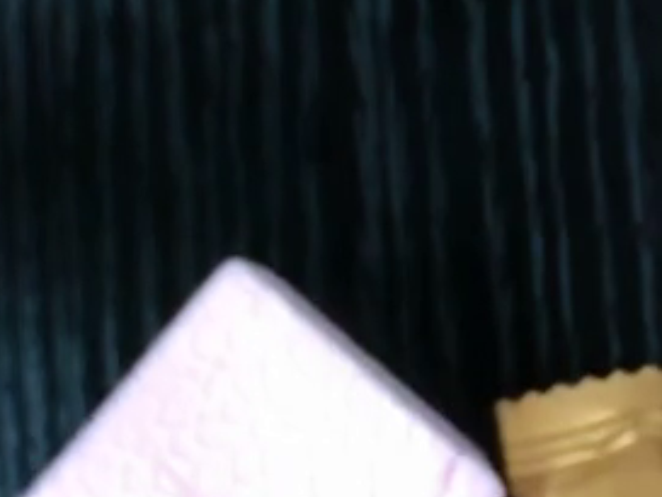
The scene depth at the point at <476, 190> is 0.186m.
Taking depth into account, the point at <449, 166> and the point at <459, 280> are 0.014m apart.
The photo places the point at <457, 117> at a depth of 0.187m.
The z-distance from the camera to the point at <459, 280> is 0.185m.
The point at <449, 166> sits 0.186m from the camera.
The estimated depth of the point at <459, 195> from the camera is 0.186m.
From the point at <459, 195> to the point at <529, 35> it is 0.021m.
